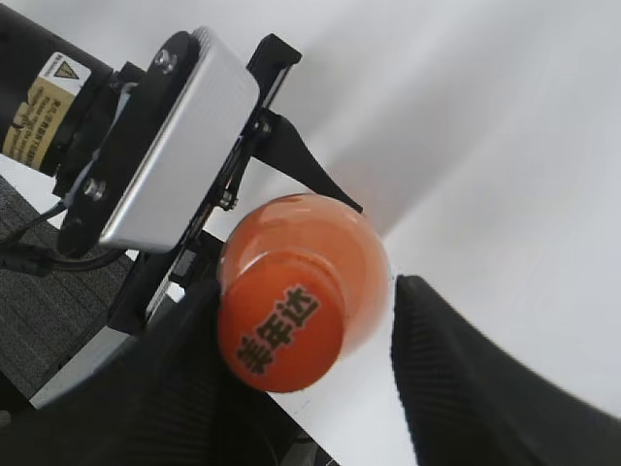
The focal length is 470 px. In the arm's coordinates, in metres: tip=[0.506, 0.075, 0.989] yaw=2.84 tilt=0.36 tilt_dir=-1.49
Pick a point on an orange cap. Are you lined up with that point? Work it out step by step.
Orange cap: at (281, 325)
Going straight down, the gripper lands at: (308, 314)
Offset right in the image ≈ -0.004 m
Offset up in the image ≈ 0.002 m
Image right, in the arm's axes = (cos(yaw), sin(yaw)) = (cos(2.84), sin(2.84)) = (-0.955, 0.297)
Image up, in the arm's axes = (-sin(yaw), cos(yaw)) = (-0.297, -0.955)
Move = offset right × image right + offset up × image up = -0.004 × (-0.955, 0.297) + 0.002 × (-0.297, -0.955) = (0.003, -0.003) m
Goal = tip + move = (0.506, 0.075) + (0.003, -0.003) = (0.509, 0.072) m
Distance to move = √(0.003² + (-0.003)²) = 0.004 m
Lined up (within 0.02 m)? 0.004 < 0.02, so yes
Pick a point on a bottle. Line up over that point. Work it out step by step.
Bottle: at (305, 271)
Going straight down, the gripper lands at: (308, 314)
Offset right in the image ≈ 0.000 m
Offset up in the image ≈ 0.014 m
Image right, in the arm's axes = (cos(yaw), sin(yaw)) = (cos(2.84), sin(2.84)) = (-0.955, 0.297)
Image up, in the arm's axes = (-sin(yaw), cos(yaw)) = (-0.297, -0.955)
Move = offset right × image right + offset up × image up = 0.000 × (-0.955, 0.297) + 0.014 × (-0.297, -0.955) = (-0.004, -0.013) m
Goal = tip + move = (0.506, 0.075) + (-0.004, -0.013) = (0.502, 0.062) m
Distance to move = √((-0.004)² + (-0.013)²) = 0.014 m
Lined up to begin with (within 0.02 m)? 0.014 < 0.02, so yes
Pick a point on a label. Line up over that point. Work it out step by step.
Label: at (52, 92)
Going straight down, the gripper lands at: (308, 314)
Offset right in the image ≈ -0.109 m
Offset up in the image ≈ 0.067 m
Image right, in the arm's axes = (cos(yaw), sin(yaw)) = (cos(2.84), sin(2.84)) = (-0.955, 0.297)
Image up, in the arm's axes = (-sin(yaw), cos(yaw)) = (-0.297, -0.955)
Move = offset right × image right + offset up × image up = -0.109 × (-0.955, 0.297) + 0.067 × (-0.297, -0.955) = (0.084, -0.096) m
Goal = tip + move = (0.506, 0.075) + (0.084, -0.096) = (0.590, -0.021) m
Distance to move = √(0.084² + (-0.096)²) = 0.128 m
Lined up to begin with (within 0.02 m)? 0.128 ≥ 0.02, so no
